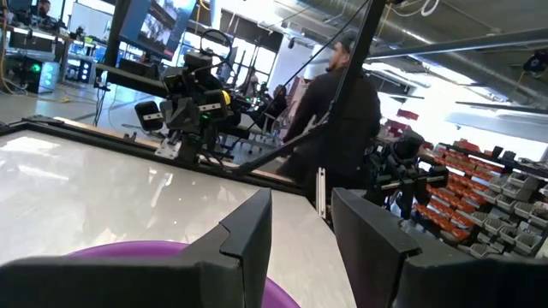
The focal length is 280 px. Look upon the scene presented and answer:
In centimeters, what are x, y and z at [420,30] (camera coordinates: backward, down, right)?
(-393.1, -181.0, 206.7)

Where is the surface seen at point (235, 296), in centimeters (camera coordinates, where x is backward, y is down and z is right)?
(-5.6, 2.8, -0.8)

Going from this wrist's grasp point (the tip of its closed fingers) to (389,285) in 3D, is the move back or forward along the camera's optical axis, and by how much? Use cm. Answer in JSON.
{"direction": "back", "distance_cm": 4.7}

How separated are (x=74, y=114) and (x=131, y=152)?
3.790 metres

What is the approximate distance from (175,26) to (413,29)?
11.913 feet

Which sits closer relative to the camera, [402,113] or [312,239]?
[312,239]

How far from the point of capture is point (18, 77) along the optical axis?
3694 mm

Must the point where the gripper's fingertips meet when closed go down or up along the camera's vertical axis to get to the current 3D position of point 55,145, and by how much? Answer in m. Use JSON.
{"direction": "up", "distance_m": 0.045}

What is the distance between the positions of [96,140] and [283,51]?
488.9cm

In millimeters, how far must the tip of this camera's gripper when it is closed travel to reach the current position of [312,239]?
480

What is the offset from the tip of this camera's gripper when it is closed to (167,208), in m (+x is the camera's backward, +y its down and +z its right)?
(-0.390, 0.074, -0.206)

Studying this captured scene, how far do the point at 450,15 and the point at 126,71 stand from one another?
155.98 inches

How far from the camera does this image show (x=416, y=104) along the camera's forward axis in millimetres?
5014

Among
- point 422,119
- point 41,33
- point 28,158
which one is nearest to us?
point 28,158

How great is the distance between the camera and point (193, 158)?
740 mm

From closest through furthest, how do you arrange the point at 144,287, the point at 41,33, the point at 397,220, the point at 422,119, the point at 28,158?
the point at 144,287 → the point at 397,220 → the point at 28,158 → the point at 41,33 → the point at 422,119

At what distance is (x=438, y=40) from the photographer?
3914 mm

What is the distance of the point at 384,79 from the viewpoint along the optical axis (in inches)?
201.69

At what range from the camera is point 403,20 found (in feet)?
12.680

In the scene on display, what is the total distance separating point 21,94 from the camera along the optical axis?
3.700 m

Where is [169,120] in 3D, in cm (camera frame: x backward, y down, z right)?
(-53.3, -7.1, -20.5)

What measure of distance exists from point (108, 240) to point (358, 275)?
38.7 centimetres

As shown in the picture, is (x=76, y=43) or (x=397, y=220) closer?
(x=397, y=220)

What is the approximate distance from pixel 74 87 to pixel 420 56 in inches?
219.54

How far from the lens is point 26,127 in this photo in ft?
2.063

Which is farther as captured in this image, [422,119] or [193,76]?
[422,119]

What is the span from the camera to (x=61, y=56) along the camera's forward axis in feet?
13.633
